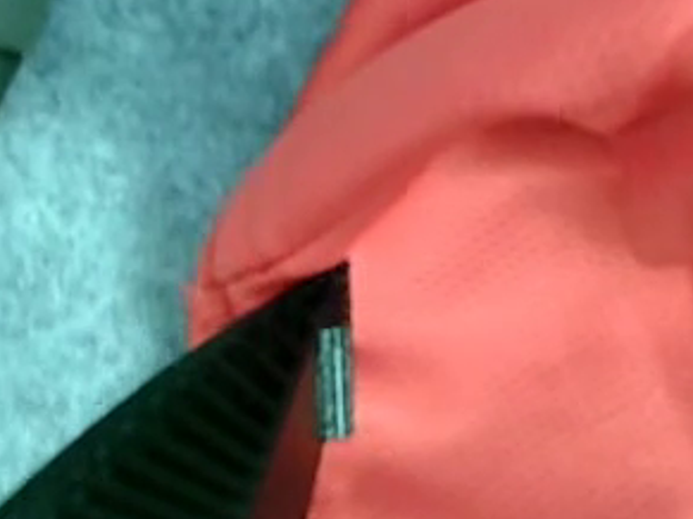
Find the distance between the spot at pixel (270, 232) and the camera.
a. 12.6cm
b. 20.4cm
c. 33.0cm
a
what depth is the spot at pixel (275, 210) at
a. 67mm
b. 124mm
b
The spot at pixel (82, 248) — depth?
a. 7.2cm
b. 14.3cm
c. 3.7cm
b
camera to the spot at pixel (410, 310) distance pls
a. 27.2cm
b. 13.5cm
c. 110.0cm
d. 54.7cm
b
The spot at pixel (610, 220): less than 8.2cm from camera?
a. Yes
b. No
b
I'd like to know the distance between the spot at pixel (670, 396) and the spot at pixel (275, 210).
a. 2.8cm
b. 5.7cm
b
